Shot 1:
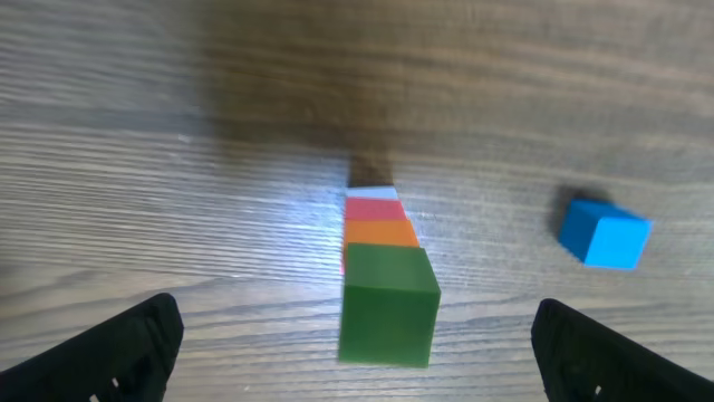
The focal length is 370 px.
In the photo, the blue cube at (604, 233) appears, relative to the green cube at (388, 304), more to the right.
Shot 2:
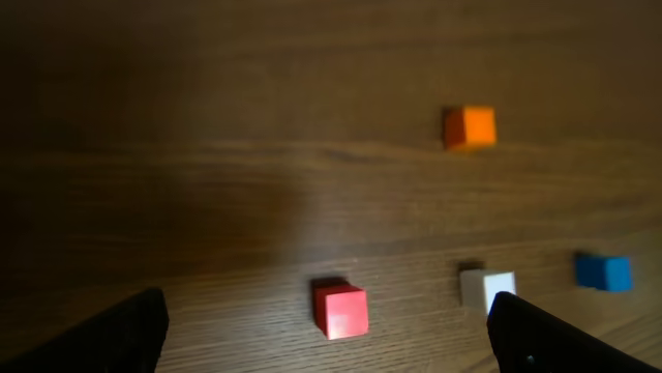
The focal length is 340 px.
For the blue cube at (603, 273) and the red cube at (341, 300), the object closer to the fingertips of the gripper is the red cube.
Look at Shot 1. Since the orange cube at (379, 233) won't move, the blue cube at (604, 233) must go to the left in the image to meet it.
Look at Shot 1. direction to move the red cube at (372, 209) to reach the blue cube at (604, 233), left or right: right
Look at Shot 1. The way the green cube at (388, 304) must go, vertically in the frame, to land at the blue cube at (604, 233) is up.
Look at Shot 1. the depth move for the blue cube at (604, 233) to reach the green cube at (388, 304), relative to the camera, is closer
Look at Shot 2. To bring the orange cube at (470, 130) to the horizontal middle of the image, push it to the left.
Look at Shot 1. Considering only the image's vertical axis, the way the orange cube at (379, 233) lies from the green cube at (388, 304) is up.
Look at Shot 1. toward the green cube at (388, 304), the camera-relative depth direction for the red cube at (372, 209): closer
